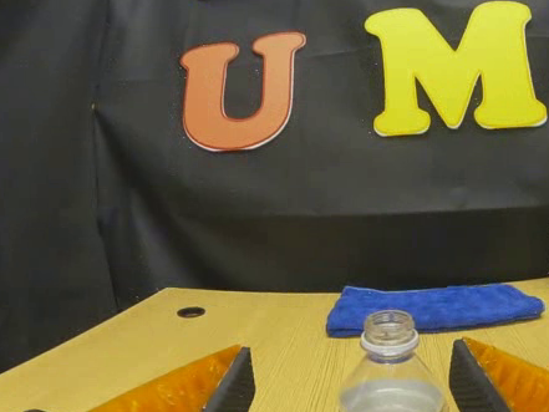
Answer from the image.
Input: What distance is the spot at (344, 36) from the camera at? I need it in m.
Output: Around 0.697 m.
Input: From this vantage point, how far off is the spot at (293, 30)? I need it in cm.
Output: Around 74.3 cm.
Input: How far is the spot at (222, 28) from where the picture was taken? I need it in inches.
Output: Around 32.0 in.
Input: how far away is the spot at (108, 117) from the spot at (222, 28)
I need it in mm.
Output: Around 358 mm.
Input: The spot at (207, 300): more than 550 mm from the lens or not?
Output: Yes.
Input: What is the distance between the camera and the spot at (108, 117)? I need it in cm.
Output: Around 88.7 cm.
